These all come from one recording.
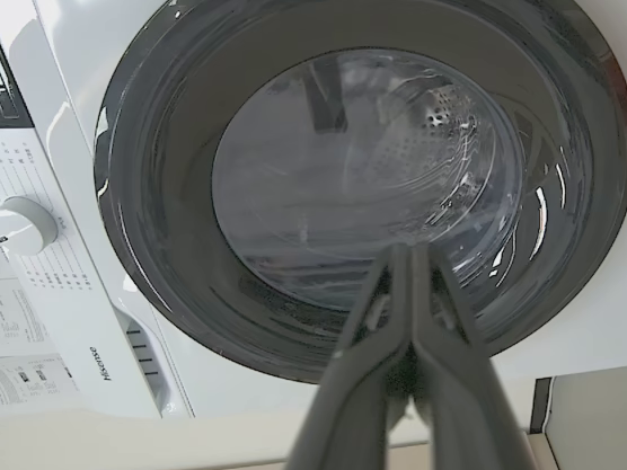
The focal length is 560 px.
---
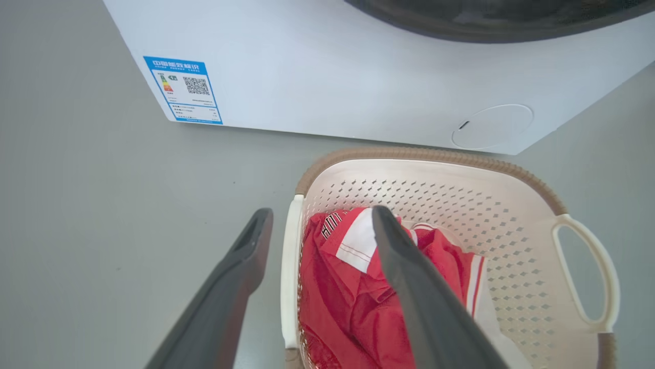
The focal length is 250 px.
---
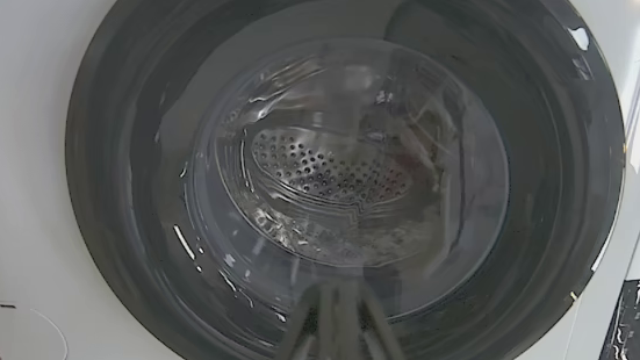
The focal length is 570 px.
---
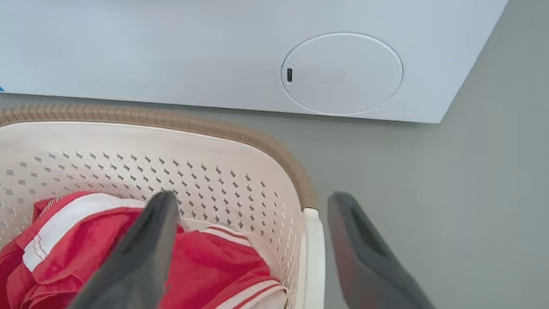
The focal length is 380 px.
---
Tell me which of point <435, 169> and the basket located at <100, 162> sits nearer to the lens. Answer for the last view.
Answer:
The basket located at <100, 162>.
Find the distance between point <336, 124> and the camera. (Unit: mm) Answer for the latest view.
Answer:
477 mm.
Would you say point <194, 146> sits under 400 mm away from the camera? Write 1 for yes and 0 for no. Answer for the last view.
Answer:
1
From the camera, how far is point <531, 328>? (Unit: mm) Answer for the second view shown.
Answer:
280 mm.
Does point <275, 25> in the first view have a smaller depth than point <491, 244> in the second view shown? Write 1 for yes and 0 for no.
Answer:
0
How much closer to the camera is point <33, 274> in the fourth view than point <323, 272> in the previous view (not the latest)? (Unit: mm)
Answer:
371 mm.
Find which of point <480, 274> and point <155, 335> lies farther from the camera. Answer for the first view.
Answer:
Point <155, 335>.
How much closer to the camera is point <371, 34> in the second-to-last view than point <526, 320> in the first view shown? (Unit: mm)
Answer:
91 mm.
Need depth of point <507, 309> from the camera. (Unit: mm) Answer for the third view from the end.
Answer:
298 mm.
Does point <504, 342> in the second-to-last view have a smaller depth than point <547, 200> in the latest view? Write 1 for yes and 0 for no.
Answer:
0
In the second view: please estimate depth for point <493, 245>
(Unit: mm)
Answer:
325 mm.
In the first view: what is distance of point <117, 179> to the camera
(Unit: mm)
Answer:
550 mm.
